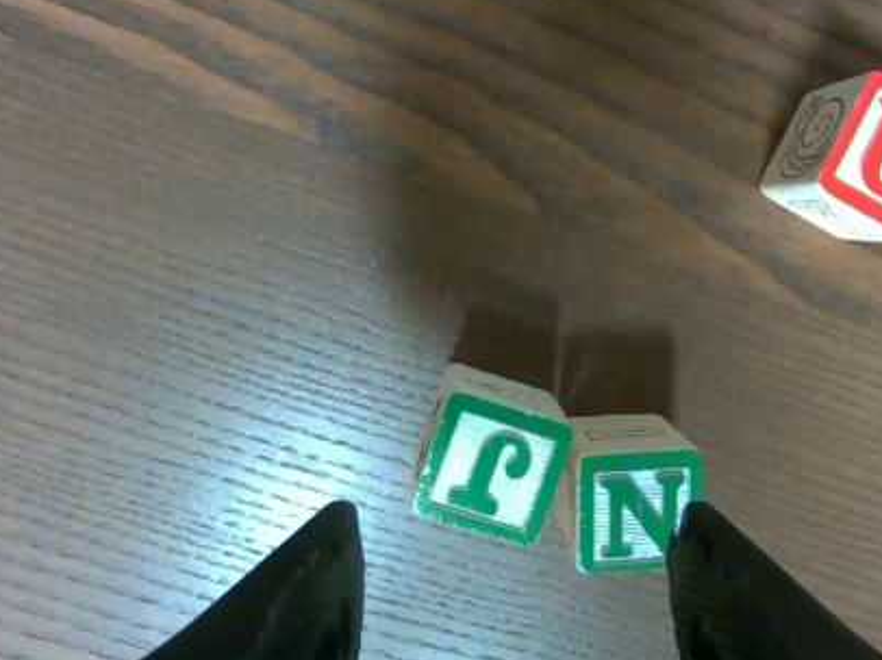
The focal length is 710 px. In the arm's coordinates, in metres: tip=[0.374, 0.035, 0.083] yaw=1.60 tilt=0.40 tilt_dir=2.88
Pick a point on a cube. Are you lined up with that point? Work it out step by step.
Cube: at (498, 437)
Going straight down, the gripper lands at: (471, 426)
Gap right in the image ~ 0.006 m
Gap up in the image ~ -0.002 m
Image right, in the arm's axes = (cos(yaw), sin(yaw)) = (cos(1.60), sin(1.60)) = (-0.029, 1.000)
Image up, in the arm's axes = (-sin(yaw), cos(yaw)) = (-1.000, -0.029)
Move = gap right * image right + gap up * image up = 0.006 * (-0.029, 1.000) + (-0.002) * (-1.000, -0.029) = (0.002, 0.006) m
New position = tip + move = (0.374, 0.035) + (0.002, 0.006) = (0.376, 0.041) m
Length of the move = sqrt(0.002**2 + 0.006**2) = 0.006 m
Lined up (within 0.02 m)? 0.006 < 0.02, so yes
